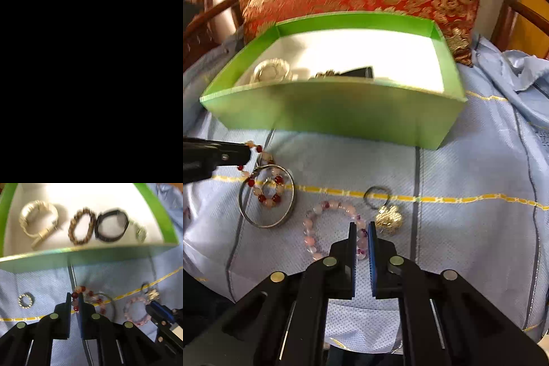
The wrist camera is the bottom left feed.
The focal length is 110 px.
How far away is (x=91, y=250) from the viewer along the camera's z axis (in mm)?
100

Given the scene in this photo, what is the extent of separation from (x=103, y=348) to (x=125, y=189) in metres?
0.328

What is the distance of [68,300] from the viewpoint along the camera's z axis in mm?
102

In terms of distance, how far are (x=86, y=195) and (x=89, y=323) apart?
23.6cm

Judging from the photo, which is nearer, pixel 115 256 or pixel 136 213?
pixel 115 256

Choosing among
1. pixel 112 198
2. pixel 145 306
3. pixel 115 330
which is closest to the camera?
pixel 115 330

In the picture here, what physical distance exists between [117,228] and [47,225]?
127mm

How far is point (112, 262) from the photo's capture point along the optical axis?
17.6 centimetres

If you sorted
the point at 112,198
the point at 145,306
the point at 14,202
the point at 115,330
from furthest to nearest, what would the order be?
the point at 112,198 > the point at 145,306 > the point at 14,202 > the point at 115,330

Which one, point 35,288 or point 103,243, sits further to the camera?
point 103,243

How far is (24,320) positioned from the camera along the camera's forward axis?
126mm

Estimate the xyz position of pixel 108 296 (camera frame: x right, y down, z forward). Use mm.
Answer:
(27, 35, 165)

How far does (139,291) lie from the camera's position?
0.182 metres

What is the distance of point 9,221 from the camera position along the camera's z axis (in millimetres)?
111

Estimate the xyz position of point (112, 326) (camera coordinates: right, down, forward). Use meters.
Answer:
(0.016, 0.038, 0.071)

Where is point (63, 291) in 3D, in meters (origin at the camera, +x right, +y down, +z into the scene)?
(-0.041, 0.026, 0.149)

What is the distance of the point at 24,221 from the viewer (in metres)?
0.120

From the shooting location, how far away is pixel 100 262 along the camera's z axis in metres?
0.159

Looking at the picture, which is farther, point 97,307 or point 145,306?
point 145,306

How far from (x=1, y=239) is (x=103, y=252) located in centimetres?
12.8

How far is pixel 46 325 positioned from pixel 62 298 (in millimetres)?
84

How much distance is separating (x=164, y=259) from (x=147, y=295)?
0.100 metres

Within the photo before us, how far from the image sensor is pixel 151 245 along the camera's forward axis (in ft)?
0.378
